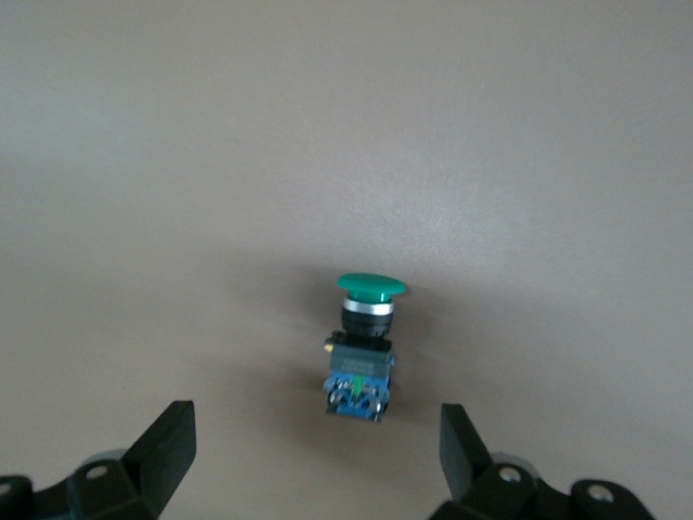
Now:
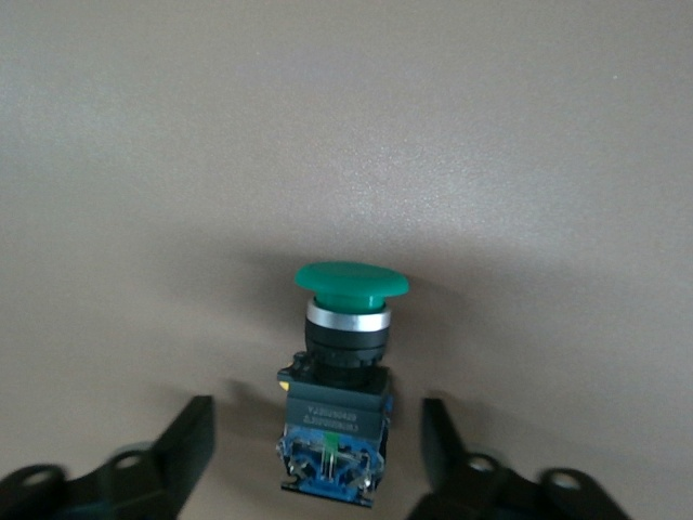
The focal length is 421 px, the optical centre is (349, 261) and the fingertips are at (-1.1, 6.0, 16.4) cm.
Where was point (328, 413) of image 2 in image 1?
[356, 364]
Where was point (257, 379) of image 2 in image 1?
[298, 353]
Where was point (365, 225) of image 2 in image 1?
[378, 250]
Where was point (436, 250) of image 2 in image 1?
[432, 271]
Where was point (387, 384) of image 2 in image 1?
[391, 348]
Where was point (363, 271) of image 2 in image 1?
[377, 278]
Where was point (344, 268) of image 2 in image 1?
[366, 276]
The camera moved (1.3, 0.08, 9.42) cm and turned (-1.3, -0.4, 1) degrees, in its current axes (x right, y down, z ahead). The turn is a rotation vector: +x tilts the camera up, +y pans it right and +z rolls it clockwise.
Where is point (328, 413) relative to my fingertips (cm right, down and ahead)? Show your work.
Match in image 1: (356, 364)
Lens distortion: small
With the camera's turn undone = (356, 364) rotated by (1.3, 0.4, -1) degrees = (361, 354)
Disparity in y = 354 - 413 = -59 px
Pixels from centre = 354 - 261 = 93 px
Depth = (focal length · move down - pixels from centre · move ahead) / disparity = (421 · 0.08 - 93 · 9.42) / (-59) = (33.68 - 876.06) / (-59) = -842.38 / (-59) = 14.3 cm
Right of the camera = (x - centre x) · depth / focal length = (328 - 349) · 14.3 / 421 = -0.7 cm
Down from the camera = (y - centre y) · depth / focal length = (413 - 261) · 14.3 / 421 = 5.2 cm
Offset = (right, down, depth) - fingertips = (-0.7, 5.2, 14.3) - (-1.1, 6.0, 16.4) = (0.4, -0.8, -2.1) cm
If I closed now, would that point be between the fingertips? maybe
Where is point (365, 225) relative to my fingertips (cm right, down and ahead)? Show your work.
Match in image 1: (378, 250)
Lens distortion: small
With the camera's turn undone = (378, 250) rotated by (1.3, 0.4, -1) degrees = (381, 240)
Disparity in x = 381 - 365 = 16 px
Pixels from centre = 381 - 349 = 32 px
Depth = (focal length · move right - pixels from centre · move ahead) / disparity = (421 · 1.3 - 32 · 9.42) / 16 = (547.3 - 301.44) / 16 = 245.86 / 16 = 15.4 cm
Right of the camera = (x - centre x) · depth / focal length = (365 - 349) · 15.4 / 421 = 0.6 cm
Down from the camera = (y - centre y) · depth / focal length = (225 - 261) · 15.4 / 421 = -1.3 cm
Offset = (right, down, depth) - fingertips = (0.6, -1.3, 15.4) - (-1.1, 6.0, 16.4) = (1.7, -7.3, -1.0) cm
If I closed now, would that point be between the fingertips? no
